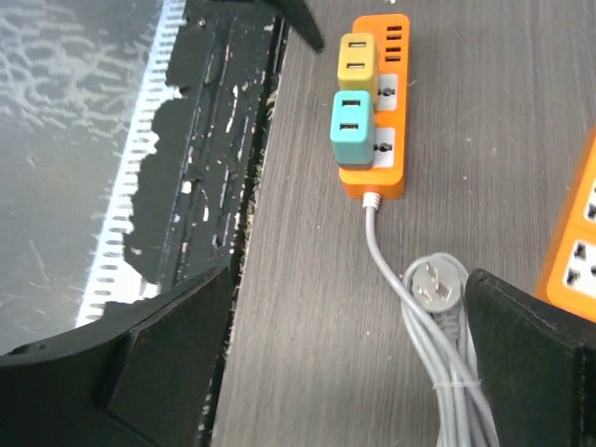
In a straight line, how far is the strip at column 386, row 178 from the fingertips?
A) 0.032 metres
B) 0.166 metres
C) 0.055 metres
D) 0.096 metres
B
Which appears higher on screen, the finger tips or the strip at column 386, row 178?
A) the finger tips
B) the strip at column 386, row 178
B
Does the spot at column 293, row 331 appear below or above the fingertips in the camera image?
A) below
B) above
A
